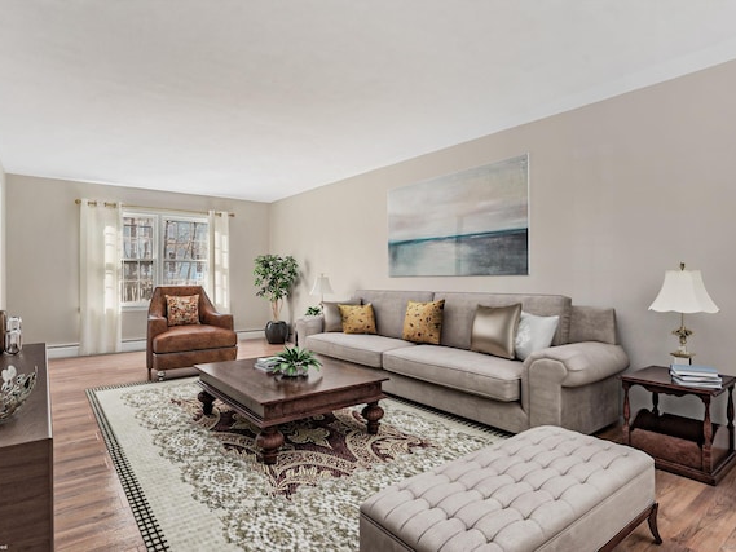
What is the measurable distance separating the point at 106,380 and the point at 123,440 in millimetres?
1994

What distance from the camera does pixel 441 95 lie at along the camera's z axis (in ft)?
10.8

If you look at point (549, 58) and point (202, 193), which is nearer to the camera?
point (549, 58)

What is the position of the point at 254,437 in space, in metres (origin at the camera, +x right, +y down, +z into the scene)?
(-0.76, 1.08, 2.95)

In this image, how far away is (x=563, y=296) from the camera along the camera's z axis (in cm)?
341

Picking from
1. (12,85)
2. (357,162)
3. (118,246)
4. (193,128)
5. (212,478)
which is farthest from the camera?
(118,246)

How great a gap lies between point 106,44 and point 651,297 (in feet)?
12.5

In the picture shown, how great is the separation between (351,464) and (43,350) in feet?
7.33

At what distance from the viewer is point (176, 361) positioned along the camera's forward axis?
15.1 feet

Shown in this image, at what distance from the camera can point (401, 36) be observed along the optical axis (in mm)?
2493

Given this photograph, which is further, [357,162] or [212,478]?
[357,162]

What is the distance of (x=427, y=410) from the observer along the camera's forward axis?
3520 mm

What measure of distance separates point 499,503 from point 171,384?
3.82 metres

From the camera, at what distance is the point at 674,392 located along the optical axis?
2435mm

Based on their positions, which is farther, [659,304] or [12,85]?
[12,85]

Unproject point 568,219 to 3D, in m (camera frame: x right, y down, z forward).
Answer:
(1.60, -0.45, 3.49)

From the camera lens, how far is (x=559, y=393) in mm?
2672

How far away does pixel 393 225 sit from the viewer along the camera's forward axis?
5.10 m

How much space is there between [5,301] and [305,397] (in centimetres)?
496

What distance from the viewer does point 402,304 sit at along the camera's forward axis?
4.65 m

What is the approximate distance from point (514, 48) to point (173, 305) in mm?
4453

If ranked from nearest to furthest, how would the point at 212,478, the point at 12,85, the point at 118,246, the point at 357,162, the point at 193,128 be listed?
the point at 212,478 < the point at 12,85 < the point at 193,128 < the point at 357,162 < the point at 118,246

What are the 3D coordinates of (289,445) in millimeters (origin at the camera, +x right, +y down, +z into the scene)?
(-498, 1072, 2800)
